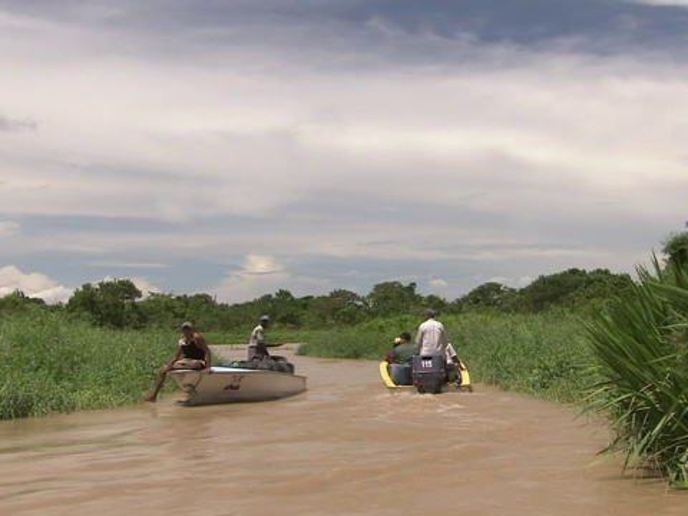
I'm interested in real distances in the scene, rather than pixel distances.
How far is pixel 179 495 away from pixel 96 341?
39.6ft

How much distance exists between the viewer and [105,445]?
10.8 metres

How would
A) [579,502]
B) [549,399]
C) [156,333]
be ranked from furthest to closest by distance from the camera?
[156,333]
[549,399]
[579,502]

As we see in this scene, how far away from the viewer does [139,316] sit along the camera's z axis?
40.1 m

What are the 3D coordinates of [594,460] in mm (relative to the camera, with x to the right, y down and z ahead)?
(2299, 1865, 7970)

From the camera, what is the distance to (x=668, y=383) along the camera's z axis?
6.19m

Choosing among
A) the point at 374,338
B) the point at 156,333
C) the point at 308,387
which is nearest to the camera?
the point at 308,387

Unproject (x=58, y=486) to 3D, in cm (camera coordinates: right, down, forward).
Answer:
(-249, 199, 774)

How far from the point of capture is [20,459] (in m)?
9.55

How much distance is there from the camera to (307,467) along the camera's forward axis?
832 centimetres

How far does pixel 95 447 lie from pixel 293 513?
496 centimetres

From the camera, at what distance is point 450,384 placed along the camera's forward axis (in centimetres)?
1603

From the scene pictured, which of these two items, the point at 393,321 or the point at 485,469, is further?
the point at 393,321

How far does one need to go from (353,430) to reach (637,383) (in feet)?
17.4

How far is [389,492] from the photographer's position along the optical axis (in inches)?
274

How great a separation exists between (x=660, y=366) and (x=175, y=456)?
18.1 feet

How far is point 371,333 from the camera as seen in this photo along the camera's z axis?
4089 centimetres

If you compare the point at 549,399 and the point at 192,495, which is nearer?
the point at 192,495

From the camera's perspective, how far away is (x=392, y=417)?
12.8 metres

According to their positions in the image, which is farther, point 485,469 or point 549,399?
point 549,399

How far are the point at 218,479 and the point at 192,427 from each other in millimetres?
4894

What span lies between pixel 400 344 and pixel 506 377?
7.52 ft

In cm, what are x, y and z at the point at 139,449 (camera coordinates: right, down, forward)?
(-241, 226, 1044)
